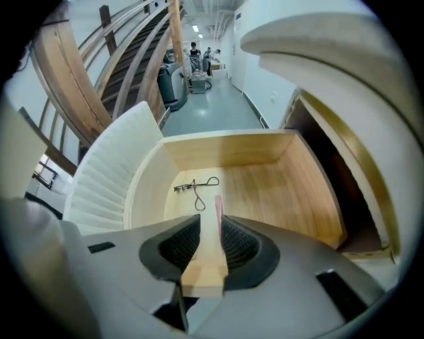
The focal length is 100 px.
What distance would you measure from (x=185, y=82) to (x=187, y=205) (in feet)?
7.415

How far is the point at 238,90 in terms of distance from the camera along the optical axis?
2.071m

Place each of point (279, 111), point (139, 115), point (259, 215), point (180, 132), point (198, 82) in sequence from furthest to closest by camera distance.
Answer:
point (198, 82) > point (180, 132) > point (279, 111) > point (259, 215) > point (139, 115)

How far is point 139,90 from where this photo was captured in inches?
28.17

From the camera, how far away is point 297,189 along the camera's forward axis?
0.170m

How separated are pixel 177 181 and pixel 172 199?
0.045 meters

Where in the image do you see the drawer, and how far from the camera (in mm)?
[229,149], 200 mm

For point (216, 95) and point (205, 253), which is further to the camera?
point (216, 95)

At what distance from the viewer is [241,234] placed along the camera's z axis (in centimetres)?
7.8

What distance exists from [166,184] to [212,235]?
5.64 inches

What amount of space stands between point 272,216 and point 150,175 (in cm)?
25.2

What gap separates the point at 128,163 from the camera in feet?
0.406

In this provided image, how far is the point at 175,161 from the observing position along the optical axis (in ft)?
0.705

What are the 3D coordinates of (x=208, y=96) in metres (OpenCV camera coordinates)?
(-0.063, -1.511, 1.840)

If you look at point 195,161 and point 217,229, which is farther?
point 195,161

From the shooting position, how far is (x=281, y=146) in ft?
0.645

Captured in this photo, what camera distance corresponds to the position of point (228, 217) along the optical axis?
10.4 cm

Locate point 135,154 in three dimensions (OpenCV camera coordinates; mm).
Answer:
(-120, -22, 134)
